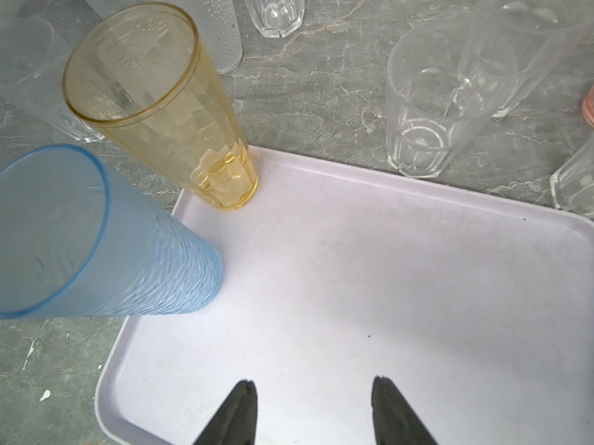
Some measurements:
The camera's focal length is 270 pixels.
What left-right shift would put the TCP in line with the tray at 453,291?
12.1 cm to the right, approximately.
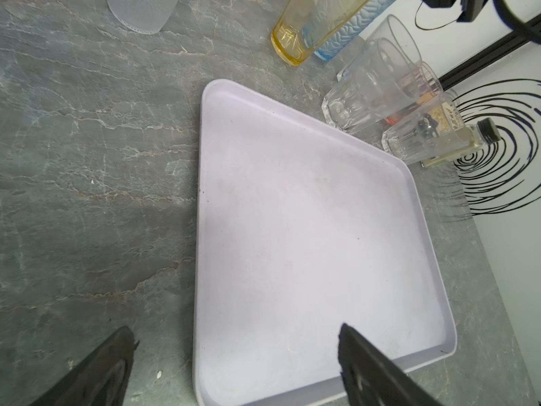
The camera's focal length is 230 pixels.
What left-right shift would put the TCP in line with the tray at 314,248?
8.4 cm to the right, approximately.
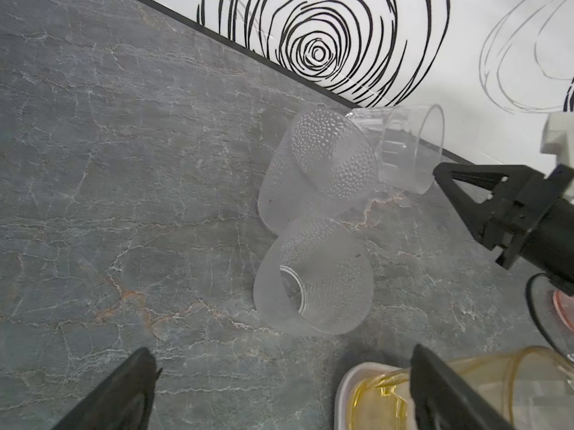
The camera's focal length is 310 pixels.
What left-right shift would put the TCP in line with the frosted tumbler at 306,296?
2.2 cm to the right, approximately.
